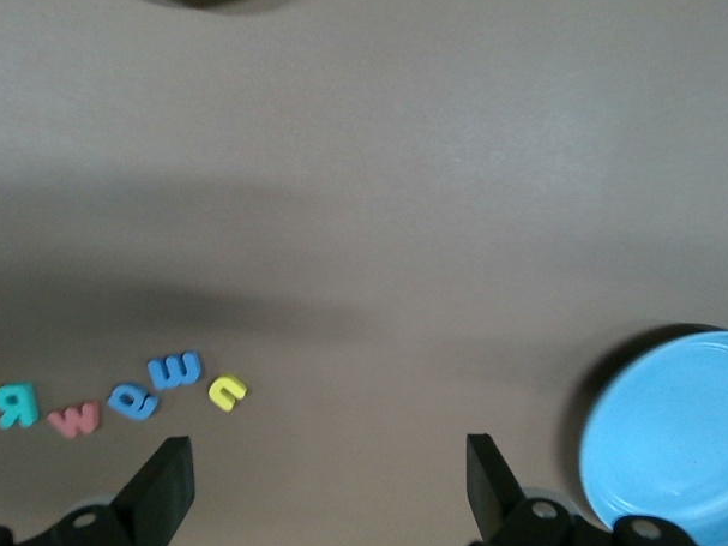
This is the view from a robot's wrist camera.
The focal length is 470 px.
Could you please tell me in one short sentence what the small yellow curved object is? It is a yellow toy letter that looks like an n or a u.
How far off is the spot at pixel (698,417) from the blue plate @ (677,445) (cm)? 3.0 cm.
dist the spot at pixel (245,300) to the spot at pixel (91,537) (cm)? 25.8 cm.
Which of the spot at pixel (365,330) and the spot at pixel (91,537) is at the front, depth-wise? The spot at pixel (91,537).
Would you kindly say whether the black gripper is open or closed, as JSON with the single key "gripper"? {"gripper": "open"}
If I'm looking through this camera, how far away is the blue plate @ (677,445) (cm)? 38.5 cm.
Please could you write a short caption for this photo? Colourful letters and a blue dish on grey
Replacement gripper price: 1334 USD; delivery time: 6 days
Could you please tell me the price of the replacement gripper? 1334 USD
